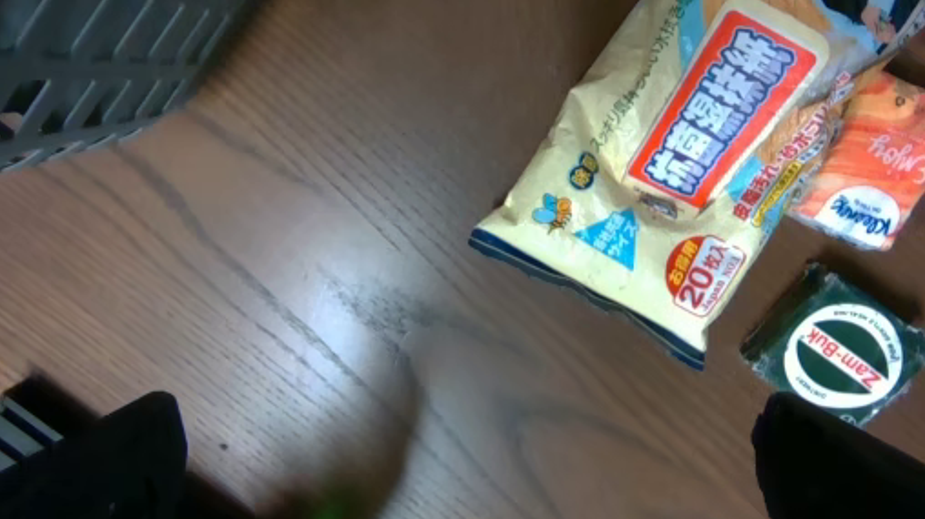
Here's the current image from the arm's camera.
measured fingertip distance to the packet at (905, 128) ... 27.3 centimetres
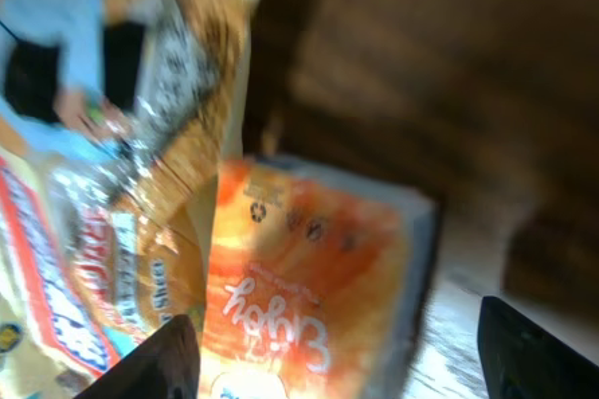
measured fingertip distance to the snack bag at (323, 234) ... 2.4 centimetres
